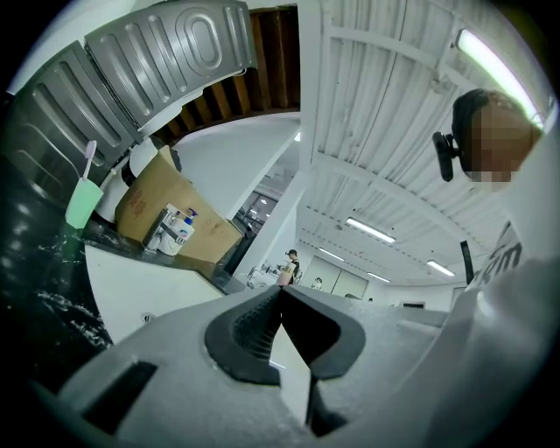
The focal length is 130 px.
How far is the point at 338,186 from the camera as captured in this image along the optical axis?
8.204 ft

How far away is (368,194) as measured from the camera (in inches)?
87.43

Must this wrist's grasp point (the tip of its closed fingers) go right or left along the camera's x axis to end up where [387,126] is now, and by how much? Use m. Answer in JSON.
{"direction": "right", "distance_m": 1.293}

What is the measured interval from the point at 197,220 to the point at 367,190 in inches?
102.75

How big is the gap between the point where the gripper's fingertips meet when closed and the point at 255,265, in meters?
1.722

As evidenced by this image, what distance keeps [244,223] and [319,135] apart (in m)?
1.590

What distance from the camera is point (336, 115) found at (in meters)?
1.372

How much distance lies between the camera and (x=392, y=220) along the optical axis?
2371 mm

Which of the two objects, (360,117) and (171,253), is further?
(360,117)

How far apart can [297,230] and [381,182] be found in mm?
3914

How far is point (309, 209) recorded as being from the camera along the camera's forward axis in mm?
3774

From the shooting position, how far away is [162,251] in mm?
392

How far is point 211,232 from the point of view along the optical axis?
0.629 m

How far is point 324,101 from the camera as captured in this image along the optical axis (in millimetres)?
1178

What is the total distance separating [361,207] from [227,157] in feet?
8.893

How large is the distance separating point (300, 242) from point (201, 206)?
17.307ft

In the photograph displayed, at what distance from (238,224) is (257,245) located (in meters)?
0.500

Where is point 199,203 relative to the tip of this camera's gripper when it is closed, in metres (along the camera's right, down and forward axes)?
(-0.339, -0.129, 0.387)

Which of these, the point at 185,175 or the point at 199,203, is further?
the point at 185,175

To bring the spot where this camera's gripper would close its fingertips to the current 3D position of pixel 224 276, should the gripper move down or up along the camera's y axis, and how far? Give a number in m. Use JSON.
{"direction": "down", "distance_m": 0.250}

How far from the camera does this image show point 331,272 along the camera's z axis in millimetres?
4902

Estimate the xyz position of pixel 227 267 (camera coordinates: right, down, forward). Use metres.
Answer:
(-0.716, 0.618, 1.671)

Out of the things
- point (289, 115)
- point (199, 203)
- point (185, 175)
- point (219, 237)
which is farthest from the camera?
point (289, 115)

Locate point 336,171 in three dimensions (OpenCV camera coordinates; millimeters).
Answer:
(903, -815, 1961)

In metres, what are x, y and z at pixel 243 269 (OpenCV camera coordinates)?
(-0.490, 0.650, 1.693)

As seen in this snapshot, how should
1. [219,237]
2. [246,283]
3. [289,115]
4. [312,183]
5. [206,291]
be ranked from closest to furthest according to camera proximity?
[206,291] → [219,237] → [246,283] → [289,115] → [312,183]

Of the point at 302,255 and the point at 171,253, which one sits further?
the point at 302,255
